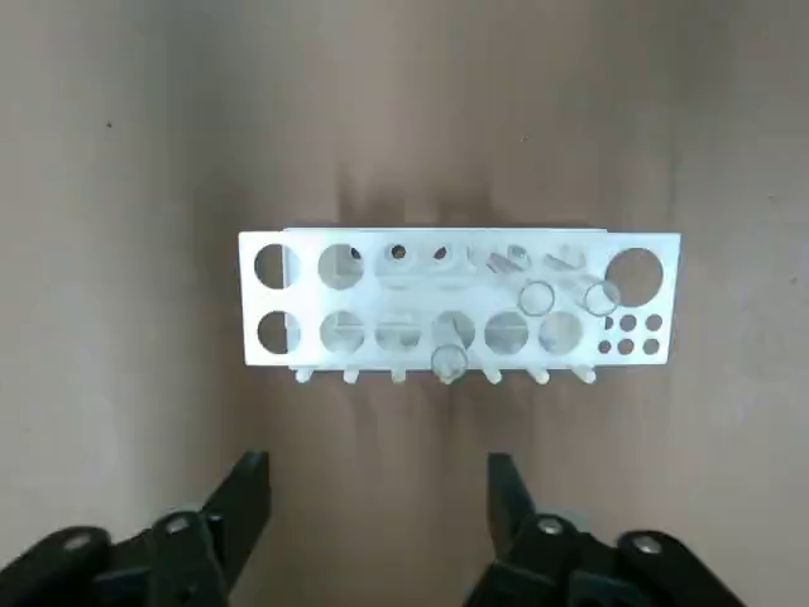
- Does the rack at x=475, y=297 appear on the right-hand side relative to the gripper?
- Yes
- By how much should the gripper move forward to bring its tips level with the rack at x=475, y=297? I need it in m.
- About 0.099 m
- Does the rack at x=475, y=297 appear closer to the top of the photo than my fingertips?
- Yes
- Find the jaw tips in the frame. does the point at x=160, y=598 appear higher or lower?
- Lower
